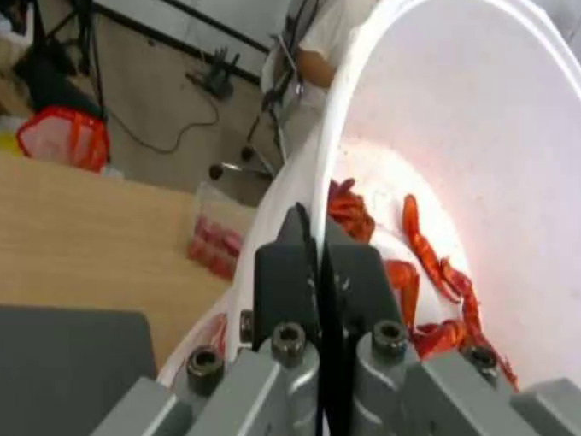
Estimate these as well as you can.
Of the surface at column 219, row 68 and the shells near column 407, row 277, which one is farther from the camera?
the surface at column 219, row 68
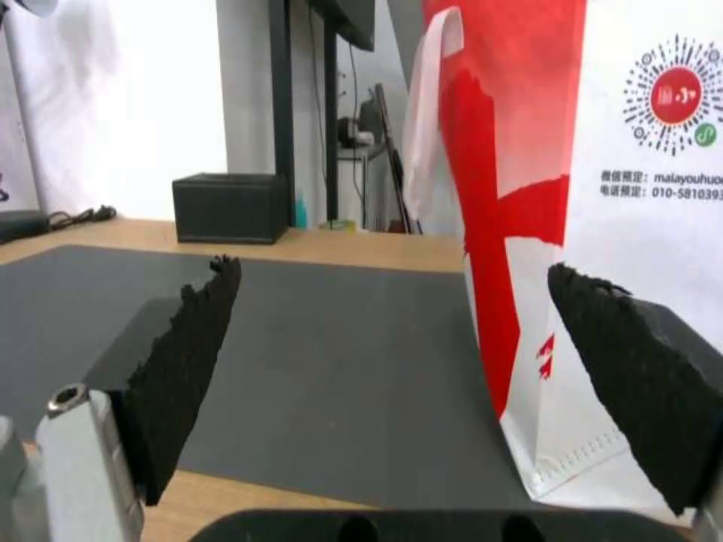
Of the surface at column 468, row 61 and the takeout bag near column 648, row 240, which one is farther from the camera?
the surface at column 468, row 61
